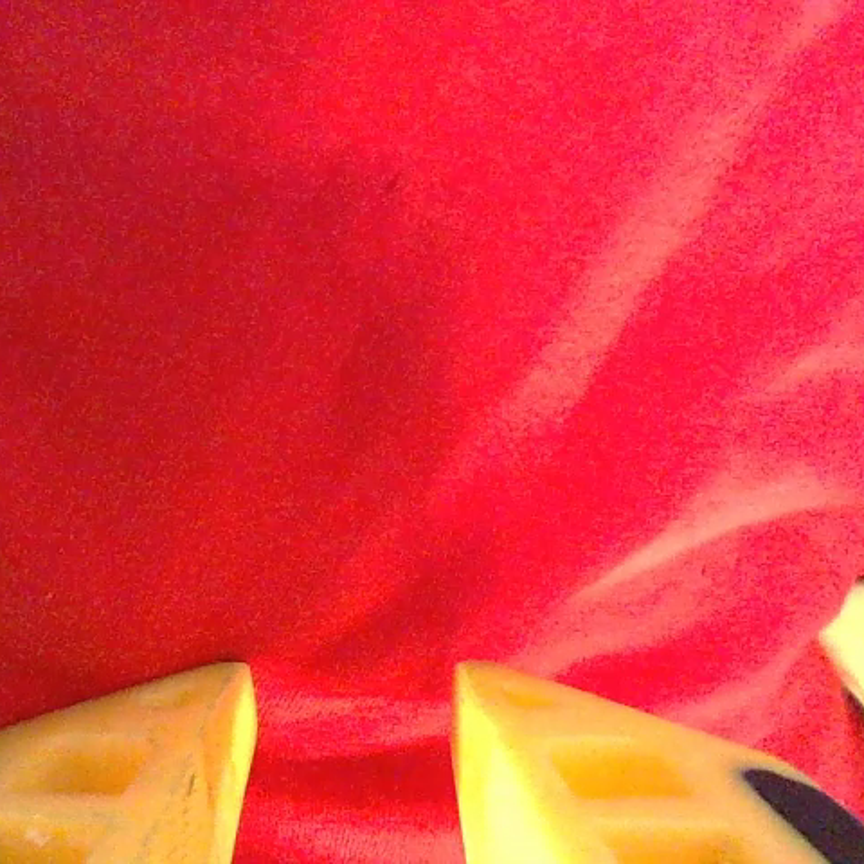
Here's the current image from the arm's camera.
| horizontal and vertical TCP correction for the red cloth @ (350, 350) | 0.000m to the right; 0.043m up. |
